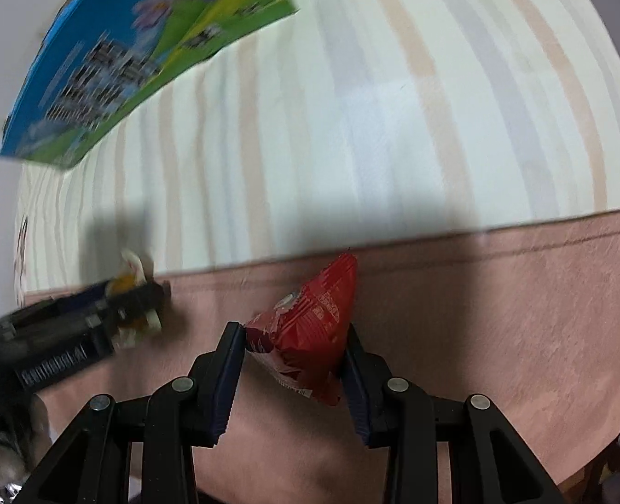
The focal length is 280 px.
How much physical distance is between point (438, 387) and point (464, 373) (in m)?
0.013

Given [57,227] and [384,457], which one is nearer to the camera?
[384,457]

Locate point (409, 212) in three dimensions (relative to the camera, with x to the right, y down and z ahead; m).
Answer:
(0.041, -0.016, 0.111)

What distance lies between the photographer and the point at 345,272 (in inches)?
4.04

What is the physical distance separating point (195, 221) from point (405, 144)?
123 mm

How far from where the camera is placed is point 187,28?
13.2 cm

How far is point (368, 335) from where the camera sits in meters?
0.125

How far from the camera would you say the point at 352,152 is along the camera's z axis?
121 mm

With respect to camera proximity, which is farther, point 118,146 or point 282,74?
point 118,146

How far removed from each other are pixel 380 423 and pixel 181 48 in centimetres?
23.5

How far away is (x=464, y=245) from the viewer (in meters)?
0.108

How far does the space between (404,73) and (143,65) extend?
0.599ft

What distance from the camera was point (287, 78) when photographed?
0.135m

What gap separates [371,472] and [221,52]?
0.960ft

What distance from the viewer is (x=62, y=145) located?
0.204 metres

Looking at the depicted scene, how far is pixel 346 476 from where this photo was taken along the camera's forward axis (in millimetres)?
139

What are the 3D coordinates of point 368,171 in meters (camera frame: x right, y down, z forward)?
(0.026, -0.035, 0.118)

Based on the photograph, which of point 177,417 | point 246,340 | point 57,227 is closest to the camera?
point 177,417

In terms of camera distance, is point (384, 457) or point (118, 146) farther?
point (118, 146)

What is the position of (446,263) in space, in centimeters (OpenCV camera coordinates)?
(5.8, 0.4, 11.2)

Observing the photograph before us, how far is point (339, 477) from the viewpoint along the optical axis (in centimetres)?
14.1

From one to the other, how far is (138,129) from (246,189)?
136 mm

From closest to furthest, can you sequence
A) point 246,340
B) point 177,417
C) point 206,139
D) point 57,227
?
point 177,417, point 246,340, point 206,139, point 57,227
